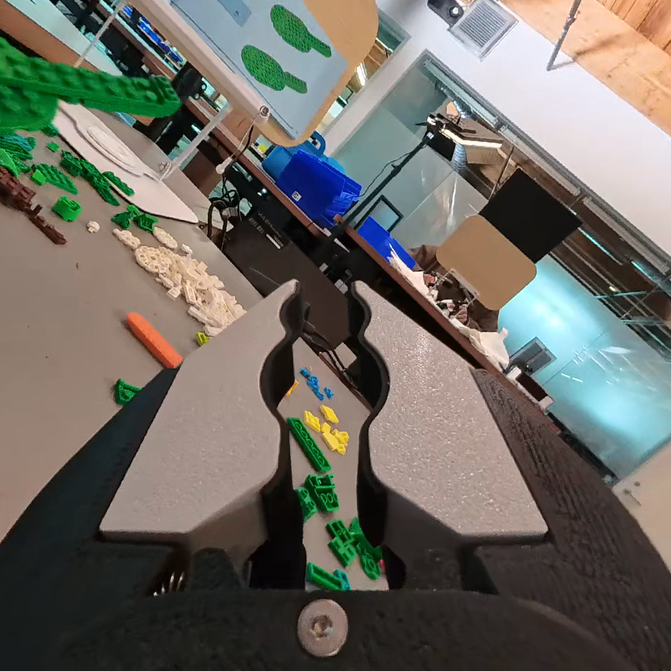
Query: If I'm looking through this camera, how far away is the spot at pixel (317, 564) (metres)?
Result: About 0.240 metres
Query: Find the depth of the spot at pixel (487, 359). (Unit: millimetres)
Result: About 1705 millimetres
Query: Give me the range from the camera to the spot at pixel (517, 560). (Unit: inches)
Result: About 2.4 inches
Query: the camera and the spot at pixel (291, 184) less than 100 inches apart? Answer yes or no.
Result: Yes
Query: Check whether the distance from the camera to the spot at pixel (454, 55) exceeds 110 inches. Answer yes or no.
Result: Yes
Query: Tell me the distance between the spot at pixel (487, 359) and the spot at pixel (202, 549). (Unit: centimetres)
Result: About 174.9 centimetres
